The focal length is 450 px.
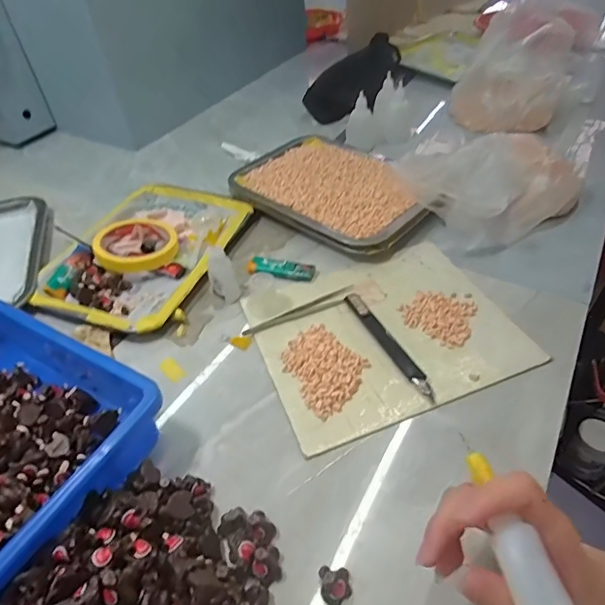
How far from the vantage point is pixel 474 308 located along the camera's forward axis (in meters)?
0.469

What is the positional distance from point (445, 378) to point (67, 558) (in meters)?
0.317

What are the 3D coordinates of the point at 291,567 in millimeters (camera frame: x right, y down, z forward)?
(-8, 181, 315)

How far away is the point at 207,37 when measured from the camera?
2.788 feet

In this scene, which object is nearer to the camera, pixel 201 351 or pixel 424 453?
pixel 424 453

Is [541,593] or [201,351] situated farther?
[201,351]

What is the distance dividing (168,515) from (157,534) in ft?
0.043

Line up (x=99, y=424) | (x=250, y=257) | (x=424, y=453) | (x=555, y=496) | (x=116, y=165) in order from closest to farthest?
(x=424, y=453), (x=99, y=424), (x=250, y=257), (x=555, y=496), (x=116, y=165)

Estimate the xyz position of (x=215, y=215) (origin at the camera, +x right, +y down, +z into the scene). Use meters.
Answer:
(-0.113, -0.114, 0.592)

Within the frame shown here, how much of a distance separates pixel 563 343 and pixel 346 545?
0.278 meters

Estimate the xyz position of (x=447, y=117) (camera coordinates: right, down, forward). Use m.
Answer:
(0.258, -0.328, 0.800)

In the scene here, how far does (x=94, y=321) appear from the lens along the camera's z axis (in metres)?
0.473

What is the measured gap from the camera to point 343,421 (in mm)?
389

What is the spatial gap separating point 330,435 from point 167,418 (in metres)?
0.143

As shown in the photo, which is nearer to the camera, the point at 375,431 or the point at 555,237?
the point at 375,431

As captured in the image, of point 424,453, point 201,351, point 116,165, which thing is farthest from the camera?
point 116,165

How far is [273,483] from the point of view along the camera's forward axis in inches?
14.02

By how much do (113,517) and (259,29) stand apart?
32.31 inches

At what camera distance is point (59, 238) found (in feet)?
1.900

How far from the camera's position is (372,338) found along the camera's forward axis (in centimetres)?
44.6

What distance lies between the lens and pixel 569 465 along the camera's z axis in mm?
701

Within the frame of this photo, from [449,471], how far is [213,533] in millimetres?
180

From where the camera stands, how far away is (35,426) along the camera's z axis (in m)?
0.382
